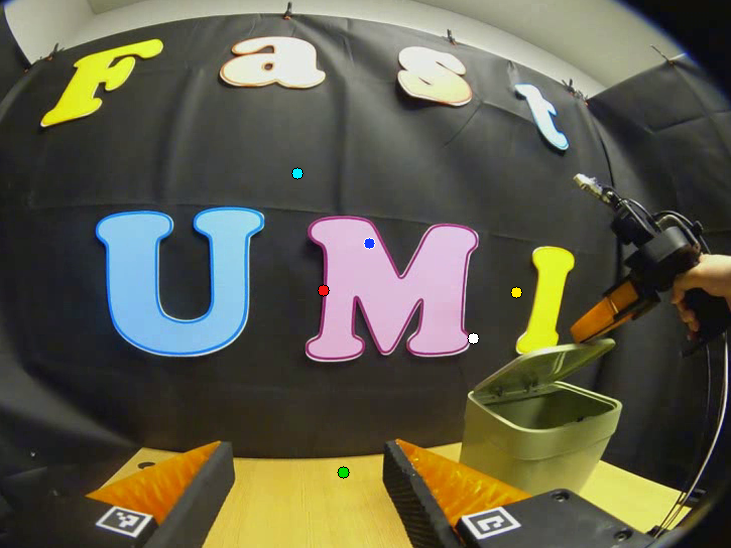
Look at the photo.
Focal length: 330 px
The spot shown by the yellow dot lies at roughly 69.2 cm from the camera.
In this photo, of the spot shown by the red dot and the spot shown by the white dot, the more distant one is the spot shown by the white dot.
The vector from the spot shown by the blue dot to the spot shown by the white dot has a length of 31.9 cm.
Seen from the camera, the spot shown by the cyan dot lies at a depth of 54.2 cm.
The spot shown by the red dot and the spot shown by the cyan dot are 24.3 cm apart.
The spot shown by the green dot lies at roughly 56.6 cm from the camera.
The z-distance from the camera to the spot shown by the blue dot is 58.2 cm.
